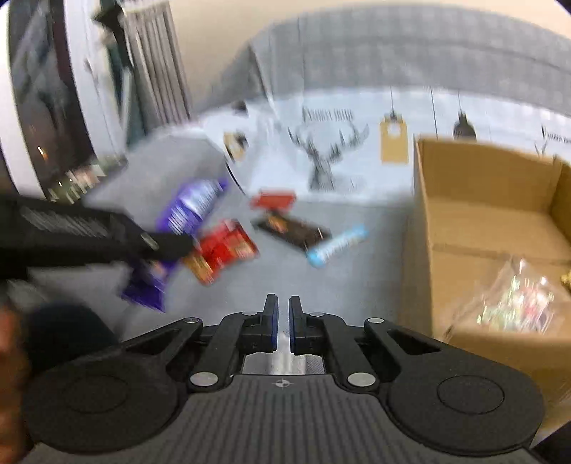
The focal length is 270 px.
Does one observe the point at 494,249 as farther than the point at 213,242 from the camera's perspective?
No

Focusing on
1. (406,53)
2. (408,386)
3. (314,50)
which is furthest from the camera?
(314,50)

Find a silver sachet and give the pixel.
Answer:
(281,351)

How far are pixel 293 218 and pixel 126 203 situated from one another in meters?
0.286

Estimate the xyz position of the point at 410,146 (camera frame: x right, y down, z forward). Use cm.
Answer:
(27.7, -20.5, 51.2)

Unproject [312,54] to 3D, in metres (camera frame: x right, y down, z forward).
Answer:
(0.074, -0.480, 0.567)

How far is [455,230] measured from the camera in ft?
1.079

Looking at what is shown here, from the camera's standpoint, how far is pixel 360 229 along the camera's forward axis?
1.413 ft

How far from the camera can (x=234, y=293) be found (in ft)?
1.188

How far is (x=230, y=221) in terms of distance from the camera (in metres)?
0.514

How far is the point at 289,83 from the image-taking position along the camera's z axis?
2.029 ft

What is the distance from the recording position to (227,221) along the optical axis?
20.39 inches

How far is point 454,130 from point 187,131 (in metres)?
0.603

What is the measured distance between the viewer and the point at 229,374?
6.0 centimetres

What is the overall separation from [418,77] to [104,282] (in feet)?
2.388

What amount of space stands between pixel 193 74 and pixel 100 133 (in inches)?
18.83

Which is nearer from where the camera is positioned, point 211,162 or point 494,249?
point 494,249

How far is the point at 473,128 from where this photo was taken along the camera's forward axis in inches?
17.69
